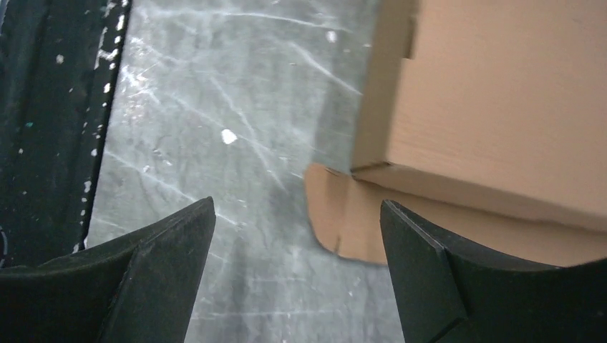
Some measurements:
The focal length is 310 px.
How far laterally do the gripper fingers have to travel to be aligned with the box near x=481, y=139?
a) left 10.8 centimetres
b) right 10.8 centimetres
b
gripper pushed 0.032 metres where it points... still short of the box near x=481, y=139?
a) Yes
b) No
a
